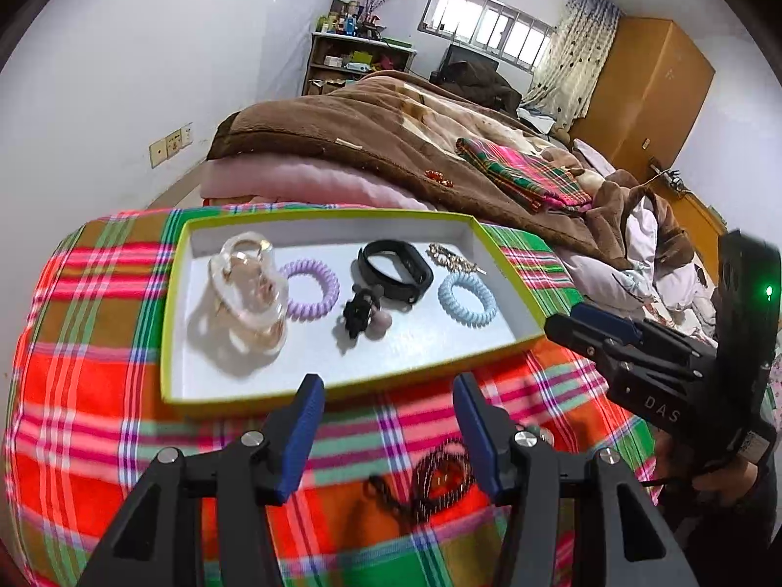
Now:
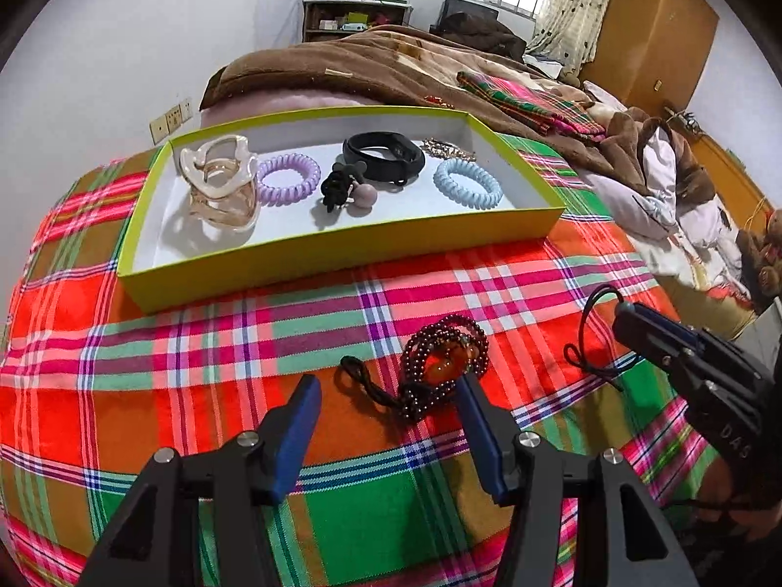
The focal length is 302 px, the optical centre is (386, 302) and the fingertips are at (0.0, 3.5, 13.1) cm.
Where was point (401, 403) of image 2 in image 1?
[413, 511]
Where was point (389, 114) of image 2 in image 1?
[400, 218]
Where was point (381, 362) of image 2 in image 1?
[396, 475]
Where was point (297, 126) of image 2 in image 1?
[314, 224]
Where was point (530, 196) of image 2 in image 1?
[522, 314]
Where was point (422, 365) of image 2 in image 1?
[428, 480]
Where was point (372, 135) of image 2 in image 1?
[384, 242]
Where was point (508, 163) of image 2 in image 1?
[504, 276]
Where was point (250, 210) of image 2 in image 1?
[278, 331]
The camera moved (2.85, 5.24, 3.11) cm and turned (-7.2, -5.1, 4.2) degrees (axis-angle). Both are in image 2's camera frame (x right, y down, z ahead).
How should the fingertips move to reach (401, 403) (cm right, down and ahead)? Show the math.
Match in image 1: (413, 511)
Lens distortion: too large to triangulate
Depth by eye ≈ 11.7 cm
Right of the camera ≈ 0.6 cm
Down from the camera ≈ 4.1 cm
Offset = (right, down, depth) - fingertips = (0.6, 4.1, 11.7) - (0.0, 3.5, 13.1) = (0.6, 0.6, -1.4) cm
Is that point where the fingertips would close? yes
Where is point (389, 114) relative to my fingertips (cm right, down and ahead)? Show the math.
Match in image 1: (400, 218)
Lens distortion: too large to triangulate
Depth by eye ≈ 23.1 cm
Right of the camera ≈ 0.3 cm
Down from the camera ≈ -16.7 cm
Offset = (right, down, depth) - fingertips = (0.3, -16.7, 23.1) - (0.0, 3.5, 13.1) = (0.3, -20.2, 10.0) cm
Is that point where the fingertips would close? no
